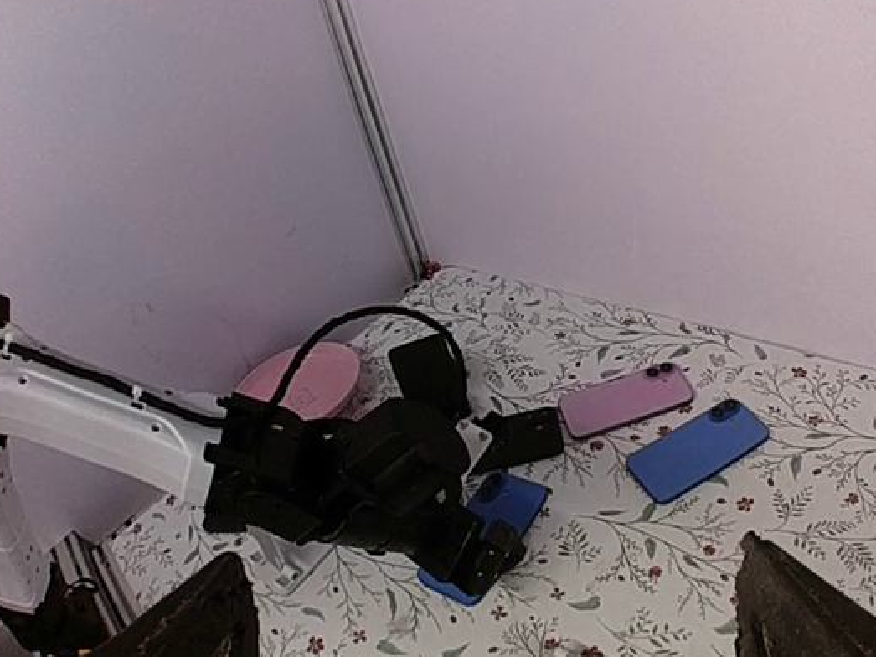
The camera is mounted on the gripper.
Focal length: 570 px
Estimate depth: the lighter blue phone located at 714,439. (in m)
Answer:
0.542 m
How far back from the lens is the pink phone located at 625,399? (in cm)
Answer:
62.2 cm
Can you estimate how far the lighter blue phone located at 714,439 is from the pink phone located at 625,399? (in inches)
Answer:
4.6 in
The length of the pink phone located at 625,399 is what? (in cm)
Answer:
14.6 cm
